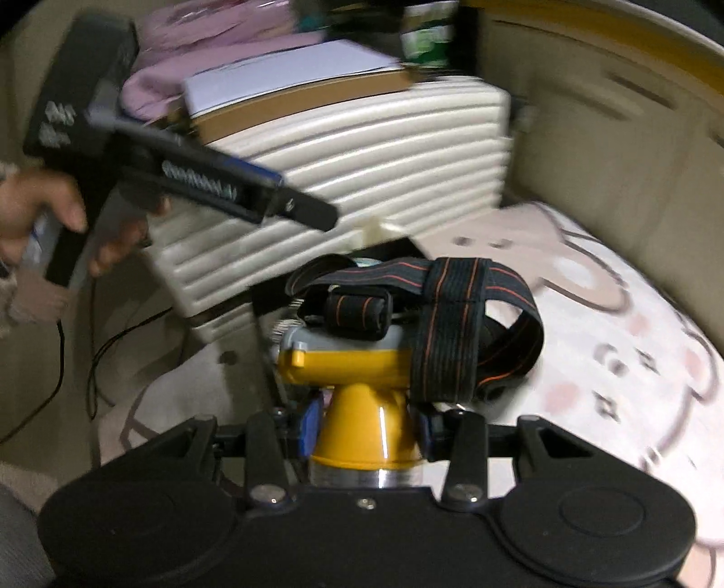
How far off is the spot at (623, 110) from whoever took this picture? I need it in metres. Round it. Answer: 0.30
How far off is the spot at (583, 301) from whoever took this picture? I need it in metres. Round it. Answer: 0.36
How far off is the spot at (173, 260) from whoever took this picture? I need it in metres. Round it. Answer: 0.28
How far off is the spot at (207, 225) from whoever took this picture? I need it in metres. Round it. Answer: 0.28
How far off is the spot at (405, 280) from whoever took this picture? I need it in metres. Round it. Answer: 0.12
How far off is the spot at (454, 139) from whoever took this picture? I need it in metres. Round it. Answer: 0.36
Give me the range from the camera to the spot at (203, 268). I need it in metres. Round it. Answer: 0.31
